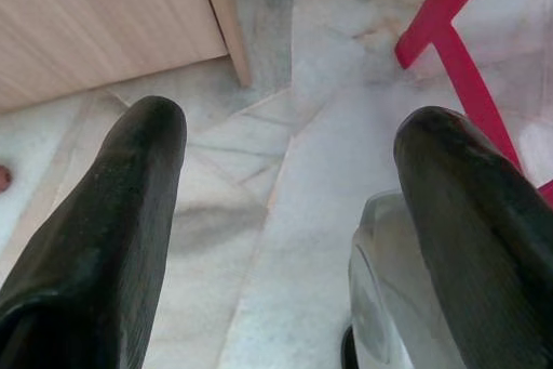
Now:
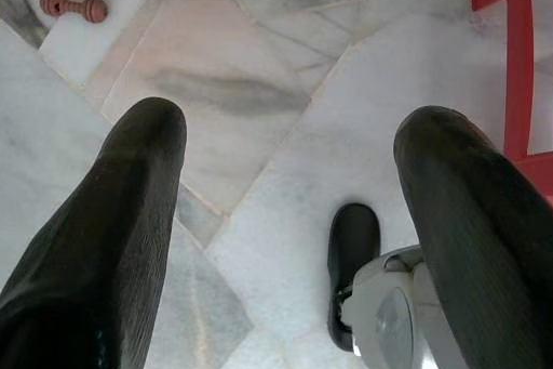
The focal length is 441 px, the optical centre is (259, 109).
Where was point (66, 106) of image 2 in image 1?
out of view
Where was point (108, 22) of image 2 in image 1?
[13, 189]
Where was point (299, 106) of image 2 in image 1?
[257, 222]
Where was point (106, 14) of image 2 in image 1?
[9, 180]
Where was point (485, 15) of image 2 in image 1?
[417, 70]
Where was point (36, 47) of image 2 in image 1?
out of view
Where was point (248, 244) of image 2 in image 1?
out of view
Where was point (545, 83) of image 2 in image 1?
[506, 118]
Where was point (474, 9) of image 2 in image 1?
[404, 67]
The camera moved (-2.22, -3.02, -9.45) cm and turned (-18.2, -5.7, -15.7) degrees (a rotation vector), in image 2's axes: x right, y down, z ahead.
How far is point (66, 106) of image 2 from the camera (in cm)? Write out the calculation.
In image 1: out of view, so can't triangulate
Estimated depth ~ 72.7 cm
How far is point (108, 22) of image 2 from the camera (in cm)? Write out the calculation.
In image 1: (13, 189)
Lens distortion: small
Corrected for the turn = (13, 189) rotated by (18.2, 5.7, 15.7) degrees = (71, -13)
Parallax in x = 71 - 108 = -37 px
Pixels from centre = 71 - 259 = -188 px
Depth = (focal length * move right - pixels from centre * move ahead) / parallax = (441 * (-2.22) - (-188) * (-9.45)) / (-37) = (-979.02 - 1776.6) / (-37) = -2755.62 / (-37) = 74.5 cm
